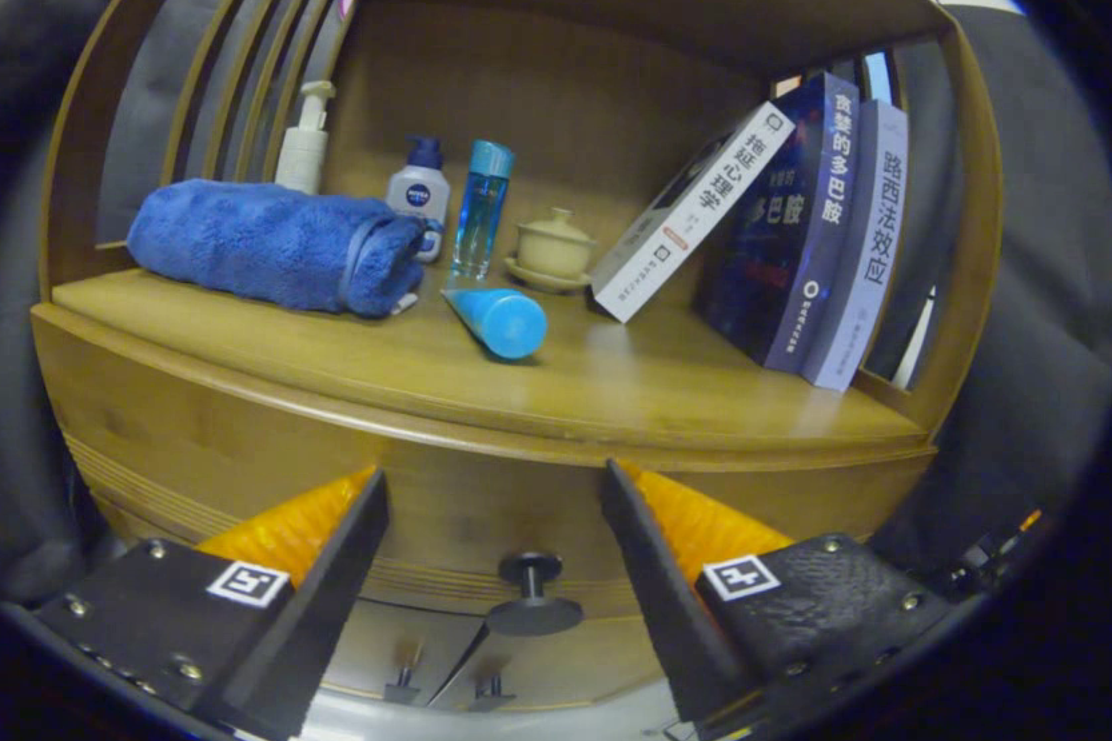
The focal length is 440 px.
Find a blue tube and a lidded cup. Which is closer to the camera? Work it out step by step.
Blue tube: pixel (501, 322), depth ≈ 19.4 cm
Lidded cup: pixel (553, 250), depth ≈ 37.3 cm
Comparison: 19.4 < 37.3
Answer: blue tube
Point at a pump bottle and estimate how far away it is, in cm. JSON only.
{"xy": [303, 144], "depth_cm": 35.8}
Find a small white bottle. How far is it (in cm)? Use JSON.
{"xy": [419, 191], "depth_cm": 39.5}
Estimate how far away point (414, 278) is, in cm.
29.0
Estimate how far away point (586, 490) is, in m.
0.15
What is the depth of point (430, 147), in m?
0.39
